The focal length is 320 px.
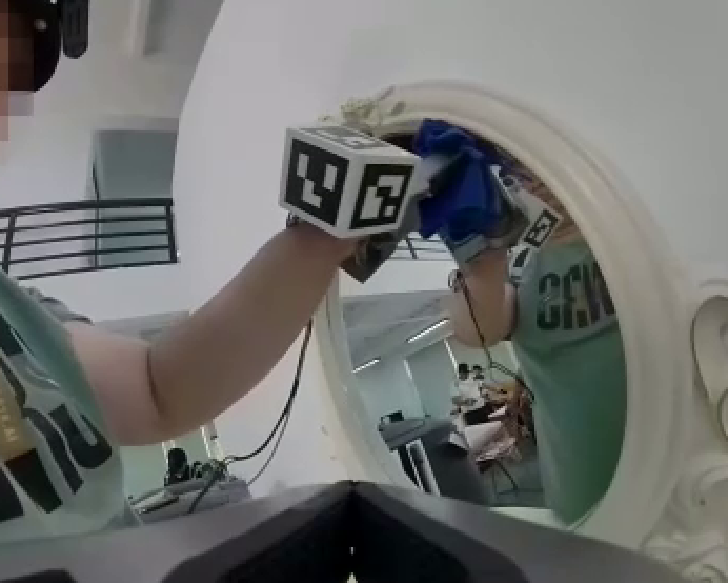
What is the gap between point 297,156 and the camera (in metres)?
0.22

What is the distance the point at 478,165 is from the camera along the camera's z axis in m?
0.30

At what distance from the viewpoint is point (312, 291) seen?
295 millimetres

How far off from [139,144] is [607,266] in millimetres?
4338

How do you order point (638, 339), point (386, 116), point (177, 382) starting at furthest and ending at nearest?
point (386, 116)
point (177, 382)
point (638, 339)

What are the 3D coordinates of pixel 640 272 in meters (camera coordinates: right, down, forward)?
(0.189, -0.018, 0.180)

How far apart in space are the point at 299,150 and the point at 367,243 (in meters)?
0.12

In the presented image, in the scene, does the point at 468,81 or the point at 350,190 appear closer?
the point at 350,190

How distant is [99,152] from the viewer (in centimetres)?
286.8

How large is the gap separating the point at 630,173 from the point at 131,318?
8.594 ft

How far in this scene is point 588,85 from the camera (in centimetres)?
19.7

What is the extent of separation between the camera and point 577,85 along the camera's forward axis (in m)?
0.20

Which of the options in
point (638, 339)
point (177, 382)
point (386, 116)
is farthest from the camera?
point (386, 116)

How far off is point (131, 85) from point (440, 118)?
449.6 cm

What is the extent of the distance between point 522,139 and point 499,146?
24 mm

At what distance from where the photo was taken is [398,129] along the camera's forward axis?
36.7 centimetres

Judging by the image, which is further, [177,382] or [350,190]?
[177,382]

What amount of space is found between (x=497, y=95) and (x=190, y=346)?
1.202ft

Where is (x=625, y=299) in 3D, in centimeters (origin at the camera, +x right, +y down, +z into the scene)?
(18.4, 0.1, 18.9)

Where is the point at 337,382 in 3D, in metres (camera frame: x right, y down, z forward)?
(-0.047, 0.161, 0.544)

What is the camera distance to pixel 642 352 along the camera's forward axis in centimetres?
17.9

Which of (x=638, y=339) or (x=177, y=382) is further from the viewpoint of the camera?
(x=177, y=382)

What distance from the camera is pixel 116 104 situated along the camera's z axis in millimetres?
2842
